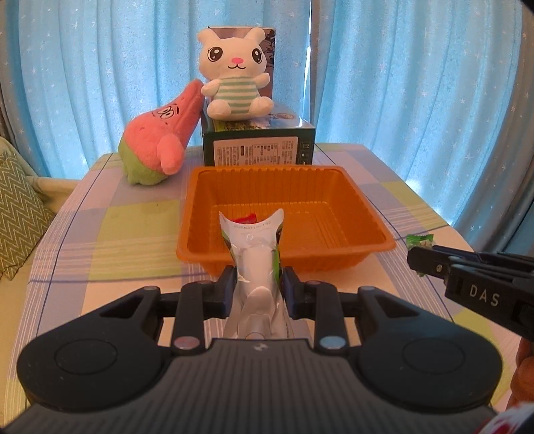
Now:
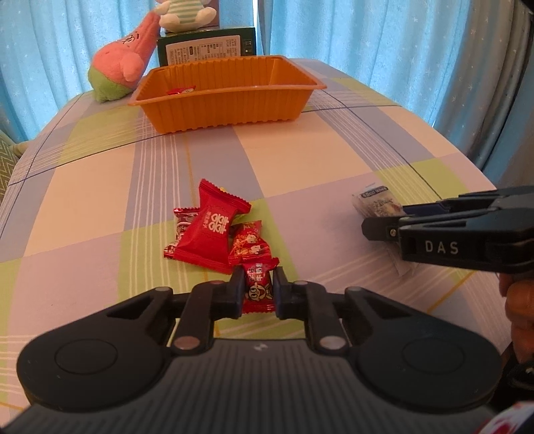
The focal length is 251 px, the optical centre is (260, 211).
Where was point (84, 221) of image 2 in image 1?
hidden
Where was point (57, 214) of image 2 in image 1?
hidden
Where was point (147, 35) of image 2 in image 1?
[188, 112]
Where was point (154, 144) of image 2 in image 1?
hidden
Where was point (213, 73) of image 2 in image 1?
[265, 183]
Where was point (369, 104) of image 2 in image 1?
[421, 229]
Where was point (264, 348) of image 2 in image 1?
on the gripper
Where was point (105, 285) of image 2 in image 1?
out of view
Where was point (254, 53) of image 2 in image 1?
[310, 158]
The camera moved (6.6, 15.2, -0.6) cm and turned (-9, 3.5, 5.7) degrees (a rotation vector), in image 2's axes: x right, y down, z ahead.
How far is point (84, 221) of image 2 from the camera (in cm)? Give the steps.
Match in image 1: hidden, so can't triangulate
Depth by eye ≈ 22.5 cm
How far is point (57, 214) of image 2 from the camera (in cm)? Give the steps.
Match in image 1: hidden, so can't triangulate
Depth by eye ≈ 22.9 cm
